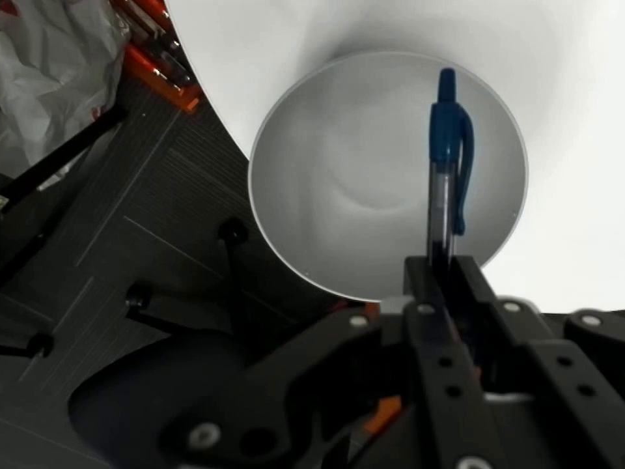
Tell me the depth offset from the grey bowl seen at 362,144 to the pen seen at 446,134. -18.2 centimeters
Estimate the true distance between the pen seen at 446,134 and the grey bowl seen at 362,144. 18.4 centimeters
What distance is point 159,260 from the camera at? 141.5 centimeters
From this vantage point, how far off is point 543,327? 11.4 centimeters
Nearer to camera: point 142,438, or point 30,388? point 142,438
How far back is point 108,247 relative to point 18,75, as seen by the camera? 55.4 centimeters
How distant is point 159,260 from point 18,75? 66.6 centimeters
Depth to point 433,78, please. 30.0 centimeters
